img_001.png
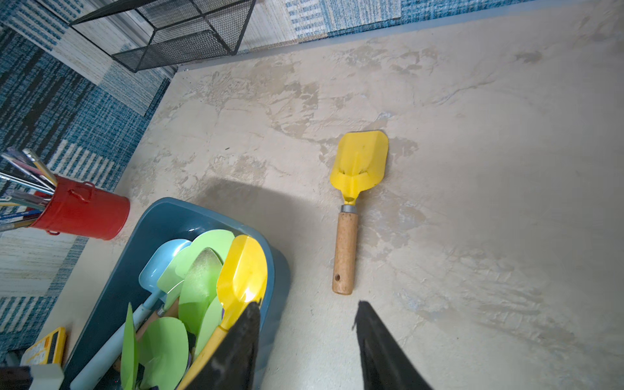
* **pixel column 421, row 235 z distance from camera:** 23 cm
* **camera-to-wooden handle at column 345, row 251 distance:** 23 cm
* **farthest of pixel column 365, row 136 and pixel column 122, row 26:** pixel column 122, row 26
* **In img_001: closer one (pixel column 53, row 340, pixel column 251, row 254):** pixel column 251, row 254
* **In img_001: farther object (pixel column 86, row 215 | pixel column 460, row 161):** pixel column 86, row 215
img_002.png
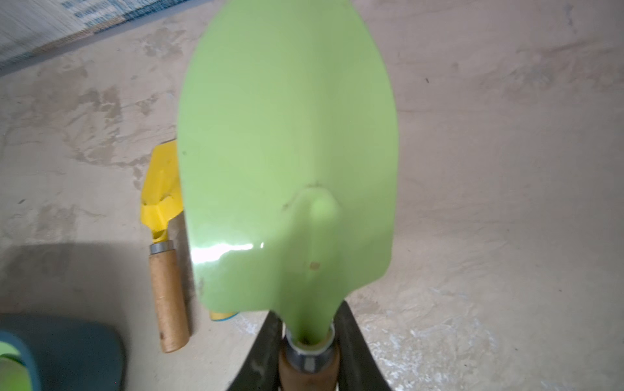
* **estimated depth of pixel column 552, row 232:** 15 cm
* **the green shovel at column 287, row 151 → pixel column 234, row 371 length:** 21 cm
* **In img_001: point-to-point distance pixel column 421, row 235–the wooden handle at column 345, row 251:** 8 cm
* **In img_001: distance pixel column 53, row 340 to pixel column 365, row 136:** 64 cm
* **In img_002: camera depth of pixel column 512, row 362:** 15 cm
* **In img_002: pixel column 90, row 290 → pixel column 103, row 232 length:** 6 cm
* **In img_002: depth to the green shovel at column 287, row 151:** 6 cm
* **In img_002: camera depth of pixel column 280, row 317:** 8 cm
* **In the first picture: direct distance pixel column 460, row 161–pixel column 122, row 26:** 78 cm
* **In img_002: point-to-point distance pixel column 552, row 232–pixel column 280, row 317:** 20 cm
